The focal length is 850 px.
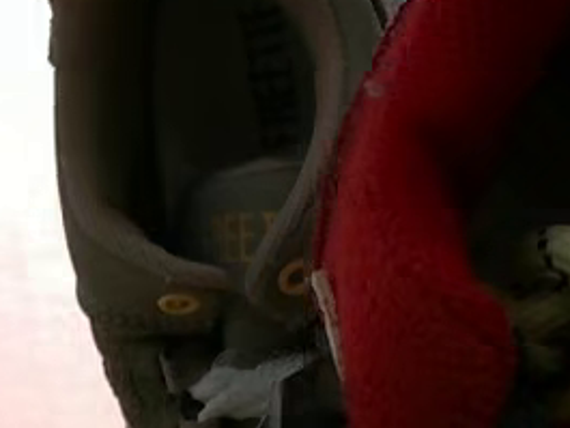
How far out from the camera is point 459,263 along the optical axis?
6.9cm

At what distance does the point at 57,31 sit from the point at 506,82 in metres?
0.126

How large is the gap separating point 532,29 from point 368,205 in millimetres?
22

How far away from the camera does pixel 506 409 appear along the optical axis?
0.074 m

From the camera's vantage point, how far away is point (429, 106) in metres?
0.077

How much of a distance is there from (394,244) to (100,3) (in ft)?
0.412

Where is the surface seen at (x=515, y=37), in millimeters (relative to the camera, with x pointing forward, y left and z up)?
(78, -21, 16)

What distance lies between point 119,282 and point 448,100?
11.7 cm

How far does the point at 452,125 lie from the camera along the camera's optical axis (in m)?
0.077

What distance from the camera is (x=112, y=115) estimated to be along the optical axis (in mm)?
184

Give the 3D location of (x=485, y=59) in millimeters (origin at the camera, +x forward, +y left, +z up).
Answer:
(77, -18, 14)

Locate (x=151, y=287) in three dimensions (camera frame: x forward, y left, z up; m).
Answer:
(0.178, 0.028, -0.015)

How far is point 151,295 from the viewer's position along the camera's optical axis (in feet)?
0.588

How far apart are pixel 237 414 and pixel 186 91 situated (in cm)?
7.2

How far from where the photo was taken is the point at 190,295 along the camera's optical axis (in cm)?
17.9

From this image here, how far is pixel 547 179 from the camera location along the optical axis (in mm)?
97

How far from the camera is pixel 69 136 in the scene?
0.182 metres
